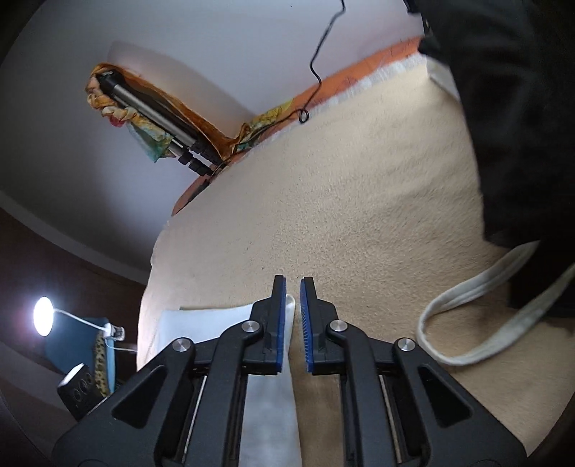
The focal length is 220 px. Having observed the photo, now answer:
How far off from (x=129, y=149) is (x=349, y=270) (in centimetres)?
55.4

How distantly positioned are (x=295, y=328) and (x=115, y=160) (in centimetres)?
60.9

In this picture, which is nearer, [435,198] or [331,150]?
[435,198]

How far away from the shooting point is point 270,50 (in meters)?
0.245

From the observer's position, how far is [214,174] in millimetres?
399

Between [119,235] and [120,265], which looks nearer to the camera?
[119,235]

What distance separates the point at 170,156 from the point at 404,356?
45.3 cm

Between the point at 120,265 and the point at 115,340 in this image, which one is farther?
the point at 120,265

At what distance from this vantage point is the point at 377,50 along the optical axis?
0.224m

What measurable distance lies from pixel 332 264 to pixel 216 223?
0.654 ft

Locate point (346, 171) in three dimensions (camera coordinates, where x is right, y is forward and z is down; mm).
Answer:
(46, 171, -45)

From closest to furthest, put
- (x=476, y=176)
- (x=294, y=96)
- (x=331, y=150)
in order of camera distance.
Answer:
(x=476, y=176), (x=331, y=150), (x=294, y=96)

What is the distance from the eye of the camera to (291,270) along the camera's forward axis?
0.168 meters

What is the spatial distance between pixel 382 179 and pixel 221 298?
7.30 inches

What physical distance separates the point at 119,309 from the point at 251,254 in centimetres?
161.9

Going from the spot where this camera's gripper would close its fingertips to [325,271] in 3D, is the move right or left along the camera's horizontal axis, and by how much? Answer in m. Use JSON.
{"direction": "right", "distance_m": 0.023}

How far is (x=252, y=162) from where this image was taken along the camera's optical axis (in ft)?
0.979

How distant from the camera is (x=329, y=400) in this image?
0.101 meters

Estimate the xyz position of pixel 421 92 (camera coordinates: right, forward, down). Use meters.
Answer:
(0.116, 0.144, -0.119)

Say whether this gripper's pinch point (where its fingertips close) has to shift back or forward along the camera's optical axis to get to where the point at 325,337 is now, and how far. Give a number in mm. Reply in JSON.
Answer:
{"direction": "back", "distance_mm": 51}

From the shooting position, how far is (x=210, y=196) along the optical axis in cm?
35.6

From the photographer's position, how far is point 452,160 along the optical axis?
10.9 centimetres

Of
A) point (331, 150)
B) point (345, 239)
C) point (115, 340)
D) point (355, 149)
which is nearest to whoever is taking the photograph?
point (345, 239)

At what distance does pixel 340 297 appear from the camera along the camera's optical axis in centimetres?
13.0

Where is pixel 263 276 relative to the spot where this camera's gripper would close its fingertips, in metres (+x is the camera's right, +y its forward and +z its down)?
(-0.023, 0.058, 0.005)

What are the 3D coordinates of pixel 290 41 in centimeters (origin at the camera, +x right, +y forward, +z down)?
(0.1, 23.0, -25.9)

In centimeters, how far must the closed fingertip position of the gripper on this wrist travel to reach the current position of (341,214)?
6.5
